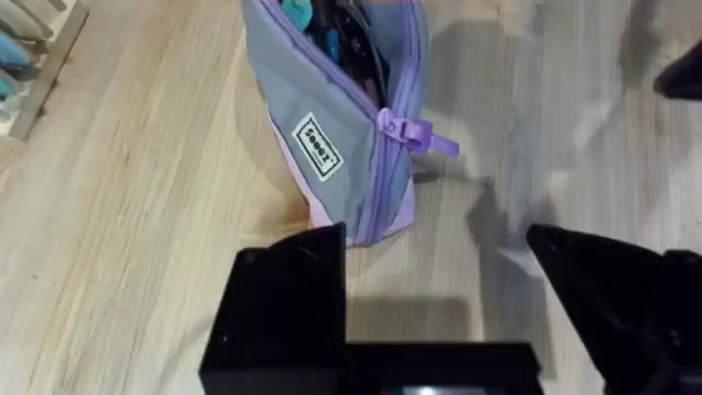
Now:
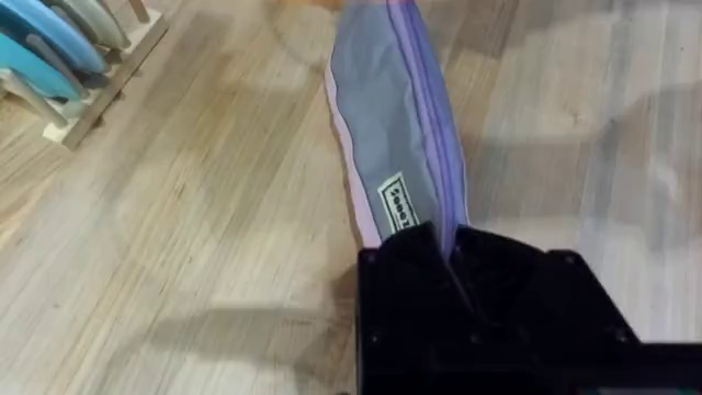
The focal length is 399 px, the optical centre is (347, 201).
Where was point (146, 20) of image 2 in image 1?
[63, 7]
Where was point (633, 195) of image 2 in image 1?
[564, 74]
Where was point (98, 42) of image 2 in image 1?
[19, 36]
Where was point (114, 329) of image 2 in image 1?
[89, 287]
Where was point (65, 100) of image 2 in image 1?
[4, 96]
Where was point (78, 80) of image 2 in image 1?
[11, 76]
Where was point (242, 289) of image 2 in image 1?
[197, 232]
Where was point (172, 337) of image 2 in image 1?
[141, 284]
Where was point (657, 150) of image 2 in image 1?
[585, 25]
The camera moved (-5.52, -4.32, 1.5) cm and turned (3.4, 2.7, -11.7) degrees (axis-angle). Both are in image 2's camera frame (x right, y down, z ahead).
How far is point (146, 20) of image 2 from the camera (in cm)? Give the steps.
Same point in image 1: (63, 7)
Lens distortion: small
With the camera's turn undone = (63, 7) rotated by (-3.4, -2.7, 11.7) degrees = (87, -25)
Parallax in x = 87 - 146 = -59 px
Pixels from centre = 87 - 347 = -260 px
Depth = (focal length * move right - pixels from centre * move ahead) / parallax = (399 * (-5.52) - (-260) * 1.5) / (-59) = (-2202.48 - (-390)) / (-59) = -1812.48 / (-59) = 30.7 cm
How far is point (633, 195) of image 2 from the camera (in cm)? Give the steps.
Same point in image 1: (564, 74)
Lens distortion: small
With the camera's turn undone = (564, 74) rotated by (-3.4, -2.7, 11.7) degrees = (555, 145)
Parallax in x = 555 - 633 = -78 px
Pixels from centre = 555 - 347 = 208 px
Depth = (focal length * move right - pixels from centre * move ahead) / parallax = (399 * (-5.52) - 208 * 1.5) / (-78) = (-2202.48 - 312) / (-78) = -2514.48 / (-78) = 32.2 cm
